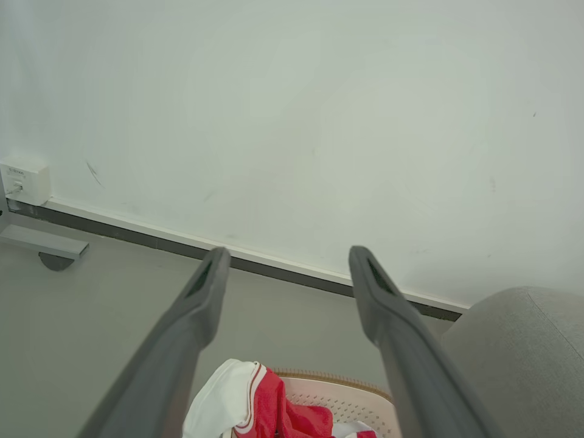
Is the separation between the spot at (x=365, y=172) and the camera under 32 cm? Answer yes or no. no
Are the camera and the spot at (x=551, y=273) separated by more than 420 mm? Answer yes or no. yes
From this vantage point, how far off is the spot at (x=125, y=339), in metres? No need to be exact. 0.55
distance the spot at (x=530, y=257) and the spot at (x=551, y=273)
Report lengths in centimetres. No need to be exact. 11
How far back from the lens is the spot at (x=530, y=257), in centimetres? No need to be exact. 81
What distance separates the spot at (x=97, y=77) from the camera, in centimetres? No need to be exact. 57
